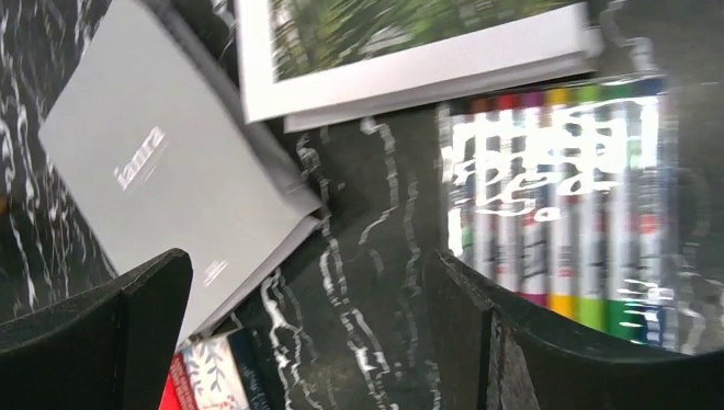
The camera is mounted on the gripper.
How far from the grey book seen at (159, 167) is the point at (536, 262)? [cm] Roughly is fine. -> 25 cm.
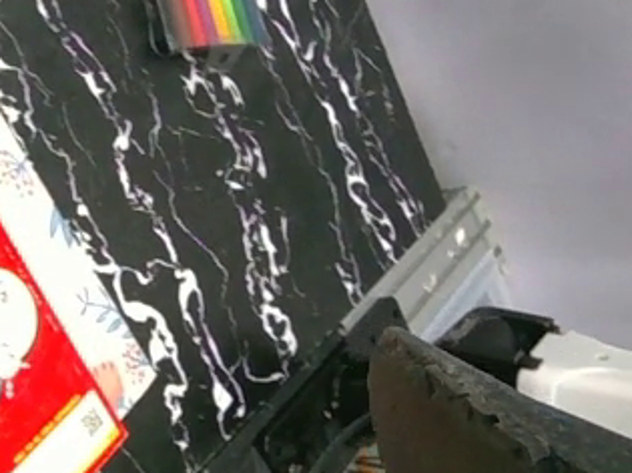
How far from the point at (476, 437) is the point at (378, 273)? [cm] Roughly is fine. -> 62 cm.
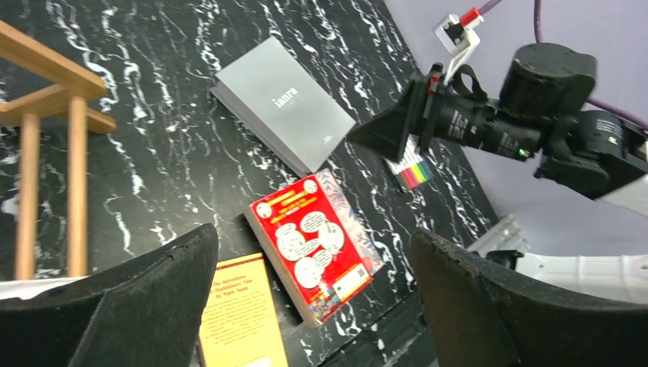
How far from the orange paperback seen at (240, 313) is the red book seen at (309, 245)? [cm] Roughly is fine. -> 14 cm.
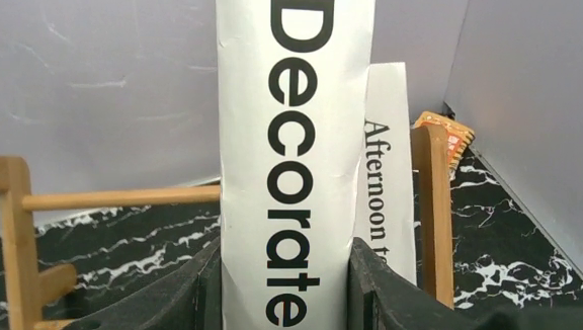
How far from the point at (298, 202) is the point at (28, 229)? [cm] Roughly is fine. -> 38 cm.
